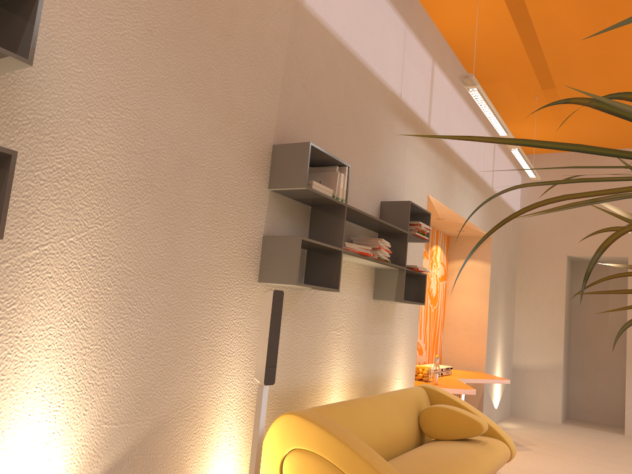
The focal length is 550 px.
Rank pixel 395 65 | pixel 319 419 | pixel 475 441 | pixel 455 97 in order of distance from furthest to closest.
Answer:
pixel 455 97 → pixel 395 65 → pixel 475 441 → pixel 319 419

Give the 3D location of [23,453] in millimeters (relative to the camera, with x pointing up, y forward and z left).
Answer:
(-750, 1898, 1015)

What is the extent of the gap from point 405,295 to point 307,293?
1.46 metres

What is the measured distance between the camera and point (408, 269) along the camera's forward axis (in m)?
4.26

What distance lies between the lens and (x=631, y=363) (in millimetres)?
8010

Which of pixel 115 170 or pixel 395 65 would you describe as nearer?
pixel 115 170

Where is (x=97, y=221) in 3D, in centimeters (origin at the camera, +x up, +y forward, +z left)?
(6, 214, 86)

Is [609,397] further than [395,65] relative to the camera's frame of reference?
Yes

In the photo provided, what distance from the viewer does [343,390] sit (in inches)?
154

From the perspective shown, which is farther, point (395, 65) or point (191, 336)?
point (395, 65)

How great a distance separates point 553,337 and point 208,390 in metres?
7.32

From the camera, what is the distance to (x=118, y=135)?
222 centimetres

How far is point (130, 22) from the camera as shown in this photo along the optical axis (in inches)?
89.1

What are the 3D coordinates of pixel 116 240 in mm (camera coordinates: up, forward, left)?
(-14, 2218, 809)

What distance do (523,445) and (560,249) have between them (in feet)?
11.4

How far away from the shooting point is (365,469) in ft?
8.34

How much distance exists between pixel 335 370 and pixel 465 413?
1.00 meters

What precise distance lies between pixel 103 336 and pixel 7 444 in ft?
1.61

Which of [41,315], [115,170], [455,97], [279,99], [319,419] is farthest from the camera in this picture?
[455,97]

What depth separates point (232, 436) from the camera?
9.38ft

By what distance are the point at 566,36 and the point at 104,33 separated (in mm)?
4832

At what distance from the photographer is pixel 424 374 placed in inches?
218

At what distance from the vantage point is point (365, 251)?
3566 mm
